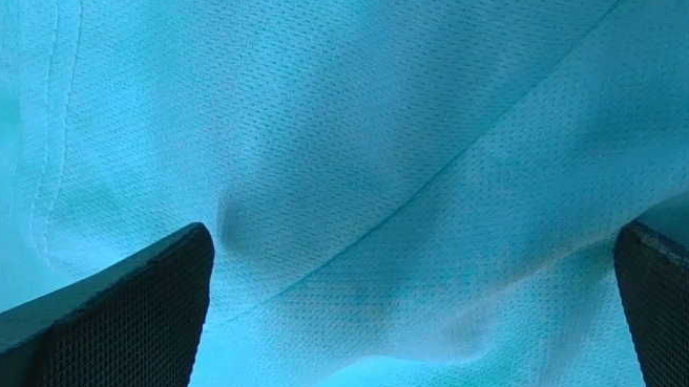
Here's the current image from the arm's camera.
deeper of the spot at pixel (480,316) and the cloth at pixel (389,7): The spot at pixel (480,316)
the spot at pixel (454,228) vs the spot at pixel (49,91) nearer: The spot at pixel (454,228)
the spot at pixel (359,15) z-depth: 14 centimeters
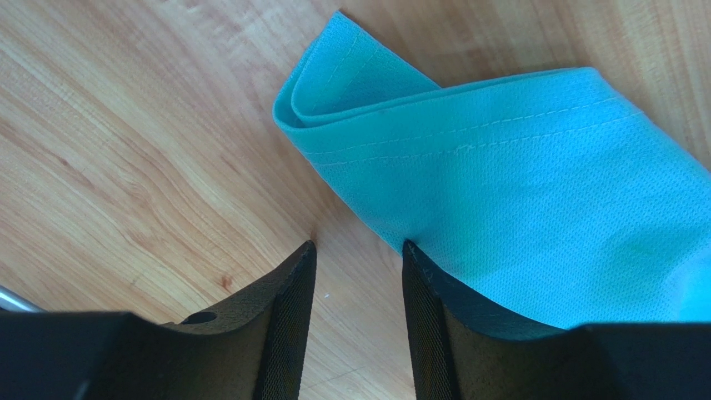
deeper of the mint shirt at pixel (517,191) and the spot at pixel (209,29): The mint shirt at pixel (517,191)
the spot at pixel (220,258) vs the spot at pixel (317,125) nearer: The spot at pixel (317,125)
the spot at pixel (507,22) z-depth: 11 centimeters
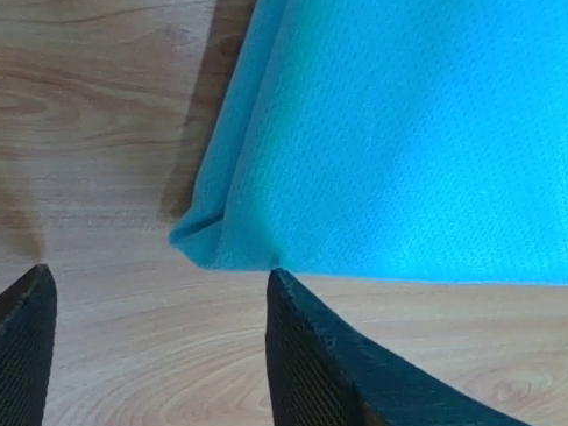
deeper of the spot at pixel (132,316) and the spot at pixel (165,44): The spot at pixel (132,316)
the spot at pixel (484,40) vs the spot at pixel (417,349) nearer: The spot at pixel (484,40)
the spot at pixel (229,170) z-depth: 15 centimeters
